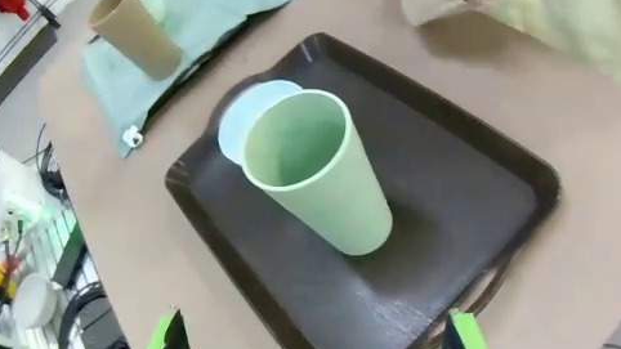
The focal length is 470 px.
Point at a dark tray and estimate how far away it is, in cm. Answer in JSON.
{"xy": [468, 192], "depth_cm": 43.0}
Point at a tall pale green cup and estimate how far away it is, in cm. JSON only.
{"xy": [305, 156], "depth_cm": 40.0}
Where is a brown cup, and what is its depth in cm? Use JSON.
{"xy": [121, 21], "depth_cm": 60.9}
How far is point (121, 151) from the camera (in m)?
0.69
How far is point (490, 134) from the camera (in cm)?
42.6
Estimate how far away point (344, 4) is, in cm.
63.9
